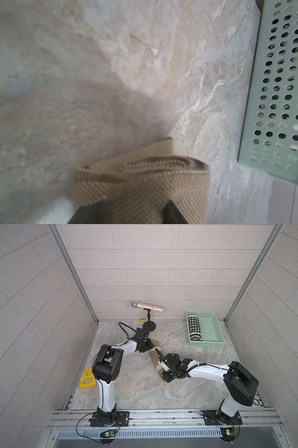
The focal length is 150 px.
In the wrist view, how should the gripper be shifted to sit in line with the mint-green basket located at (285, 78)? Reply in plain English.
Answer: 256 millimeters to the right and 25 millimeters up in the end effector's frame.
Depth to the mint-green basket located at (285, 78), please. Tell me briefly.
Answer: The mint-green basket located at (285, 78) sits about 244 millimeters away.
